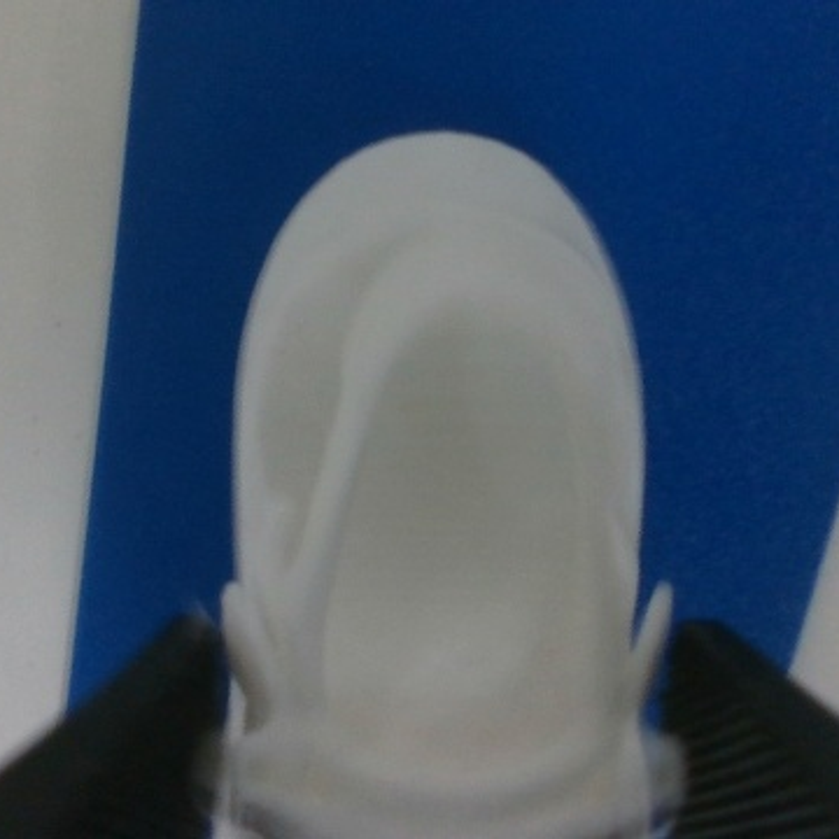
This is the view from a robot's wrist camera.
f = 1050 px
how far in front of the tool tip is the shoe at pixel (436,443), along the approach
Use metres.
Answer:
About 0.029 m.
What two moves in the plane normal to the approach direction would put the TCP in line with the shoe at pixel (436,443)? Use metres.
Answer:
0.001 m right, 0.019 m up.
